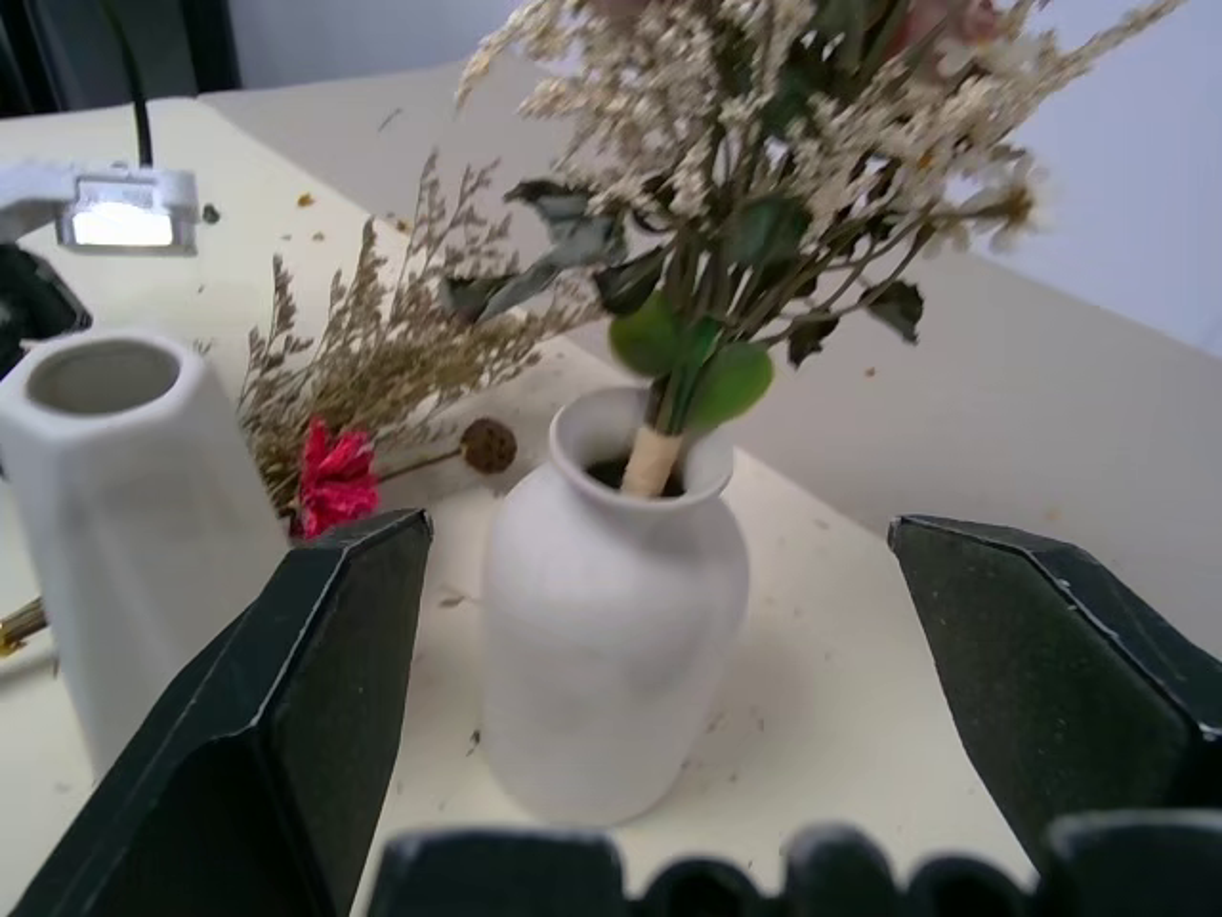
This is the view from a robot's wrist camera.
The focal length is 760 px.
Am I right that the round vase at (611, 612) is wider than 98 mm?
No
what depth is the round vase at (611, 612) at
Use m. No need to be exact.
Approximately 0.20 m
